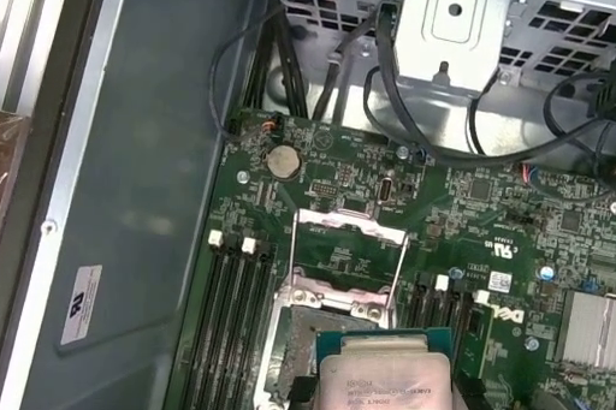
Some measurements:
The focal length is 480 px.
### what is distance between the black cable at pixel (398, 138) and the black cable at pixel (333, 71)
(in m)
0.067 m

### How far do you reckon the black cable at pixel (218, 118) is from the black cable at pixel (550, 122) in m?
0.194 m

